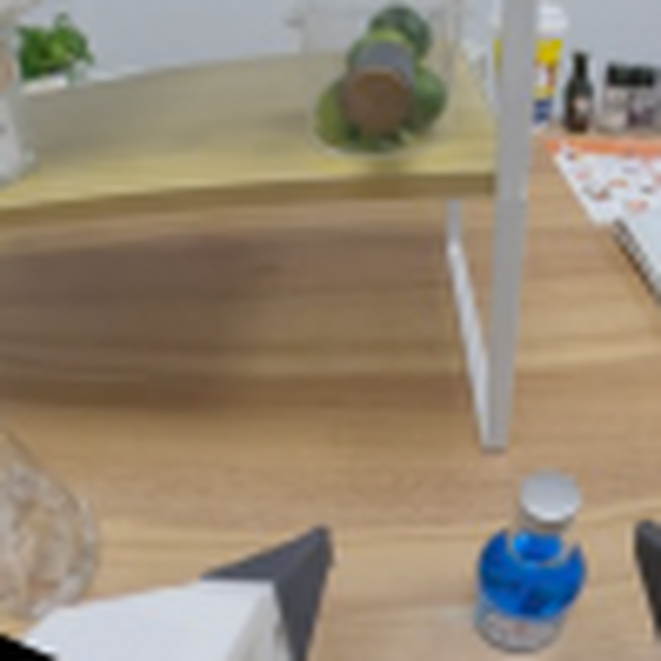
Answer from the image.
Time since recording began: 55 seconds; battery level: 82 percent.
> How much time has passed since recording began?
55 seconds have passed since recording began.
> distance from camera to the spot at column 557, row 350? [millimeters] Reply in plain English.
Along the camera's viewing axis, the spot at column 557, row 350 is 347 mm out.
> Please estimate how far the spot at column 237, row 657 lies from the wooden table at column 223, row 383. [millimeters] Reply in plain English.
distance from the spot at column 237, row 657 to the wooden table at column 223, row 383 is roughly 281 mm
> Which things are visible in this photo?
The photo shows a wooden surface, a raised shelf with a pale support, a clear container with green items, a leafy plant, several bottles, a patterned sheet, a clear glass-like object and parts of a gripper.
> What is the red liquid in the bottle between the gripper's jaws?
The liquid in the bottle is blue, not red.
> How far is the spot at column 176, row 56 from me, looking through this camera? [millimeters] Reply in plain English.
Measured from the camera, the spot at column 176, row 56 is 1905 mm away.
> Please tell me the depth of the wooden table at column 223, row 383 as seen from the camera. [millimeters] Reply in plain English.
The estimated depth of the wooden table at column 223, row 383 from the camera is 359 mm.
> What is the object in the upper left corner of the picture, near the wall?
A green leafy plant
